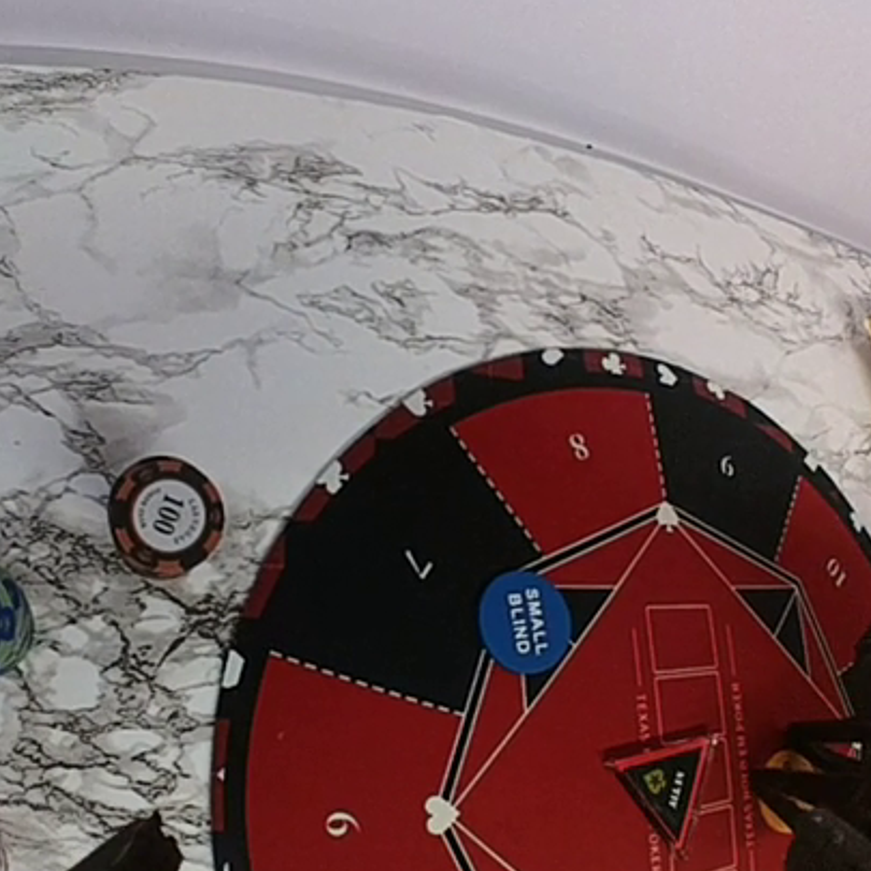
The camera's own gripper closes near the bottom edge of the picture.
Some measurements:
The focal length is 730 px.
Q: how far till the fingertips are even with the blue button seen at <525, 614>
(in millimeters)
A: Roughly 217 millimeters.
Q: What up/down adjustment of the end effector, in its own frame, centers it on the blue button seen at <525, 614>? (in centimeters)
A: 10.5 centimeters down.
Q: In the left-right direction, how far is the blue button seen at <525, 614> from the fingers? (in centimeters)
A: 2.2 centimeters right.
